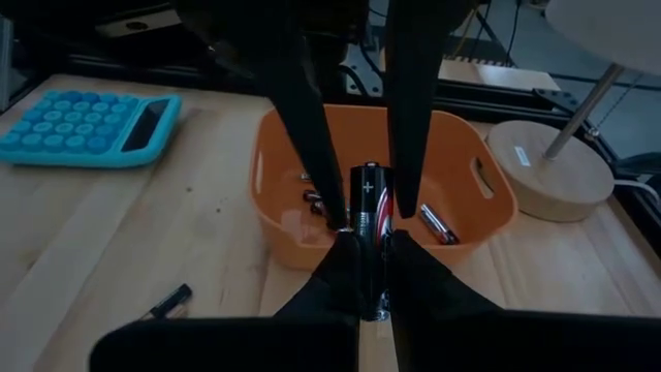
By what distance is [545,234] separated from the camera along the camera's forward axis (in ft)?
1.13

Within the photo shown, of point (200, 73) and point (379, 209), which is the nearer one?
point (379, 209)

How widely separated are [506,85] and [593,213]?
0.26 metres

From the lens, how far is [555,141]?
36.4 centimetres

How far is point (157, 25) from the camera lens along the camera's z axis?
0.374 ft

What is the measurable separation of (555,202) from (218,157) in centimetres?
35.5

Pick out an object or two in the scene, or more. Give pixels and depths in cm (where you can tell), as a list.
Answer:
- black battery (369, 205): 10.5 cm
- orange tray (284, 226)

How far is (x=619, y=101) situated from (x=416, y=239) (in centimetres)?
281.9

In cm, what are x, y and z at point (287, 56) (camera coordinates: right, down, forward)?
(-1.3, -3.8, 9.5)

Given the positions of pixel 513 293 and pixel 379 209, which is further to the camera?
pixel 513 293

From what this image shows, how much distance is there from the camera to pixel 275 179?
335 mm

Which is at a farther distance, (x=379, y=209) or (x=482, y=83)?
(x=482, y=83)

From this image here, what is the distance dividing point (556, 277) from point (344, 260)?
1.025 ft

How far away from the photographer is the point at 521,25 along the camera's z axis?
3178 millimetres

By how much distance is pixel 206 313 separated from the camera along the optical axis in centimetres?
25.4

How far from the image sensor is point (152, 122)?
36.5 cm

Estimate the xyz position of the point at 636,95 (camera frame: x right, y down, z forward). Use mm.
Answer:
(2226, -679, 2431)

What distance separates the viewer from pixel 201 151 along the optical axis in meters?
0.37
